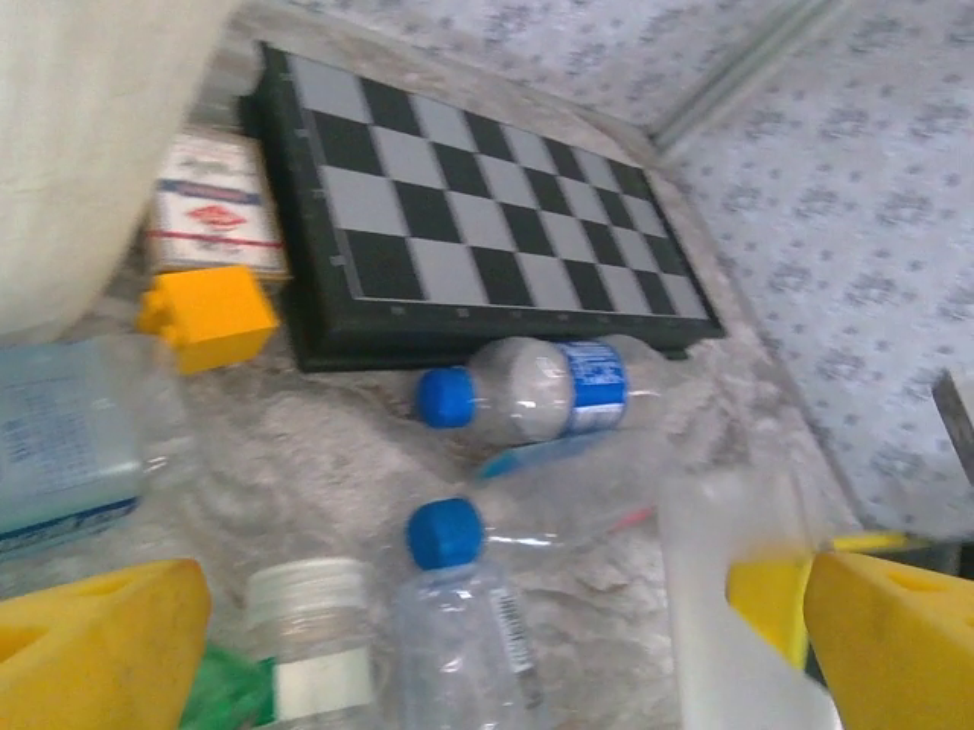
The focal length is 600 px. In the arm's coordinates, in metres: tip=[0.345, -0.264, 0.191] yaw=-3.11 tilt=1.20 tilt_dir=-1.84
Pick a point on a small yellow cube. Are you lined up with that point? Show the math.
Small yellow cube: pixel (215, 315)
Spot straight below the gripper: (250, 690)
Offset right in the image ≈ -0.044 m
Offset up in the image ≈ 0.132 m
Image right, in the arm's axes = (cos(yaw), sin(yaw)) = (cos(-3.11), sin(-3.11)) = (-1.000, -0.032)
Image up, in the arm's axes = (-sin(yaw), cos(yaw)) = (0.032, -1.000)
Move = offset right × image right + offset up × image up = -0.044 × (-1.000, -0.032) + 0.132 × (0.032, -1.000) = (0.048, -0.131) m
New position = tip + move = (0.345, -0.264) + (0.048, -0.131) = (0.393, -0.395) m
Distance to move = √(0.048² + (-0.131)²) = 0.140 m
Lined up (within 0.02 m)? 0.140 ≥ 0.02, so no
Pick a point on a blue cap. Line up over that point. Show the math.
Blue cap: pixel (445, 531)
Spot straight below the gripper: (250, 690)
Offset right in the image ≈ 0.067 m
Offset up in the image ≈ 0.067 m
Image right, in the arm's axes = (cos(yaw), sin(yaw)) = (cos(-3.11), sin(-3.11)) = (-1.000, -0.032)
Image up, in the arm's axes = (-sin(yaw), cos(yaw)) = (0.032, -1.000)
Move = offset right × image right + offset up × image up = 0.067 × (-1.000, -0.032) + 0.067 × (0.032, -1.000) = (-0.065, -0.069) m
New position = tip + move = (0.345, -0.264) + (-0.065, -0.069) = (0.280, -0.333) m
Distance to move = √((-0.065)² + (-0.069)²) = 0.095 m
Lined up already (within 0.02 m)? 0.095 ≥ 0.02, so no
